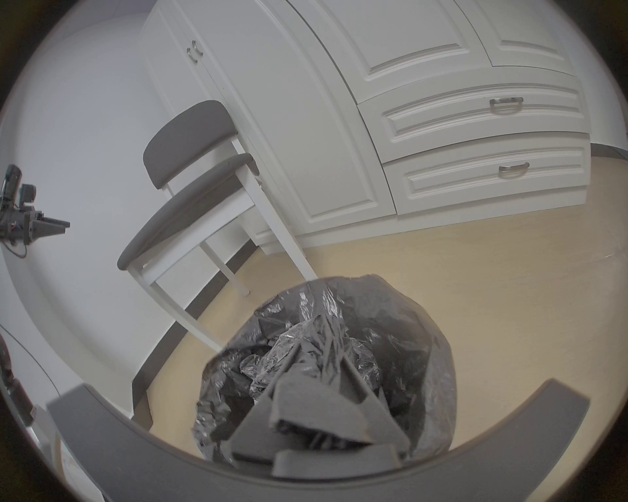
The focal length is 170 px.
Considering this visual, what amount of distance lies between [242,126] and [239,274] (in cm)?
82.1

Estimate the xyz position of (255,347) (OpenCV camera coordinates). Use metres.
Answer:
(-0.065, 0.108, 0.169)

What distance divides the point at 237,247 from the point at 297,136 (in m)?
0.87

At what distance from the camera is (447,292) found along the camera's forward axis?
1.081 feet

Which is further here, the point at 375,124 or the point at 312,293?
the point at 375,124

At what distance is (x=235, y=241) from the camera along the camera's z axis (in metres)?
1.12

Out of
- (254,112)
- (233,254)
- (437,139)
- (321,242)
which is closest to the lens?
(437,139)

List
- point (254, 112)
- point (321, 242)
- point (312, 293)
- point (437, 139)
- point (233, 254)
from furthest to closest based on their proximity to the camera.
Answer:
point (233, 254) > point (321, 242) > point (254, 112) > point (437, 139) > point (312, 293)

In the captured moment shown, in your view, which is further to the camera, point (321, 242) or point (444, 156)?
point (321, 242)

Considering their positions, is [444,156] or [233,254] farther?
[233,254]

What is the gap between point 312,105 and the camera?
41.0 cm

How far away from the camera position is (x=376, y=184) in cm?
50.6

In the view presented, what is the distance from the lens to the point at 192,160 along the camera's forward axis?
1.652 ft

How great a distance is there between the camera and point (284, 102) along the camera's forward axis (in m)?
0.42

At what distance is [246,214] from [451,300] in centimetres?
92.5

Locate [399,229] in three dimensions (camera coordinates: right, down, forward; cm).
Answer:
(31.8, -7.9, 58.6)

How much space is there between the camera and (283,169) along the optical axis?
601 mm

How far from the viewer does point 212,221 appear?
28.3 centimetres

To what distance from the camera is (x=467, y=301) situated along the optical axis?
28.4 cm

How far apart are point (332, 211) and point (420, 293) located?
0.43 m

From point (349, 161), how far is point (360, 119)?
0.429ft

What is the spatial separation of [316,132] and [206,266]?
3.071 ft

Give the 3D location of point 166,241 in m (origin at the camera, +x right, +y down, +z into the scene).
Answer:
(-0.288, -0.019, 0.266)
